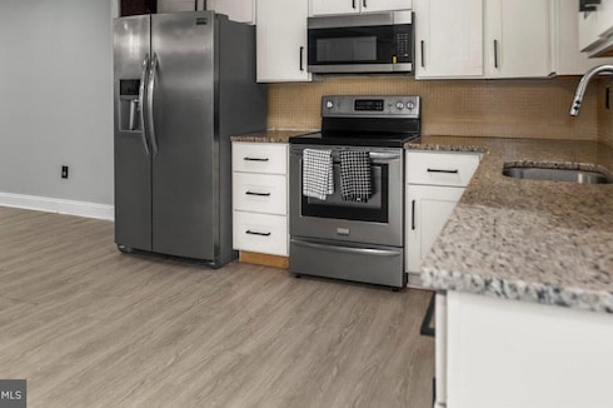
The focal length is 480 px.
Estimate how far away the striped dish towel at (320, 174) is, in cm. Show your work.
Endpoints: (317, 148), (318, 200)
Physical span ≈ 32.5 cm
Span in the image = √((318 − 317)² + (200 − 148)²) = 52 px
Depth = focal length × physical span ÷ span in the image = 480 × 32.5 ÷ 52 = 300.0 cm
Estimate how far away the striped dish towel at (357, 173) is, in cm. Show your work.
Endpoints: (354, 149), (357, 202)
Physical span ≈ 32.4 cm
Span in the image = √((357 − 354)² + (202 − 149)²) = 53 px
Depth = focal length × physical span ÷ span in the image = 480 × 32.4 ÷ 53 = 293.4 cm
